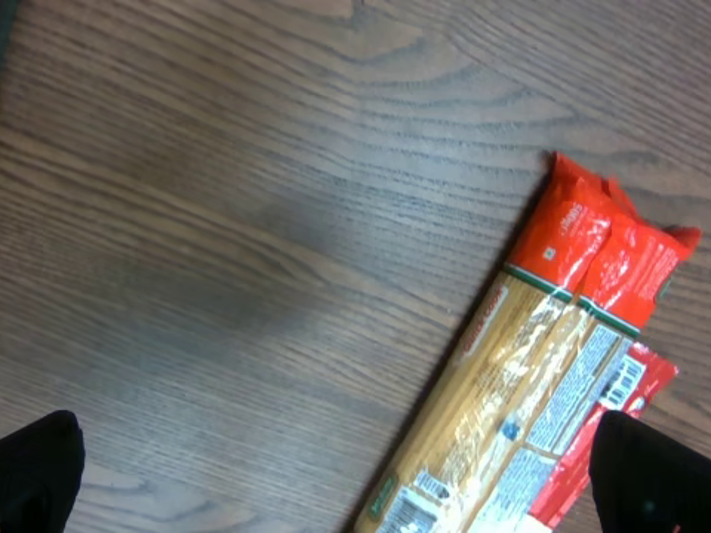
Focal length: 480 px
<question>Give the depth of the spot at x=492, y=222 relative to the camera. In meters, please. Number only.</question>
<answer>0.27</answer>
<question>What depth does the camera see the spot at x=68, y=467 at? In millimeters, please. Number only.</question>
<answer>87</answer>
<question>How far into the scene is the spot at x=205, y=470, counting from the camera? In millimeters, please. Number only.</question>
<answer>279</answer>
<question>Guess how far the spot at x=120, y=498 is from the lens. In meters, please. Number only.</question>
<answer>0.28</answer>
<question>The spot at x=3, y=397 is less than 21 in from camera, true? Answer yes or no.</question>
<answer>yes</answer>
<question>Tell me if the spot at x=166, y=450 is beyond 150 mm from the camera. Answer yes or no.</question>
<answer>yes</answer>
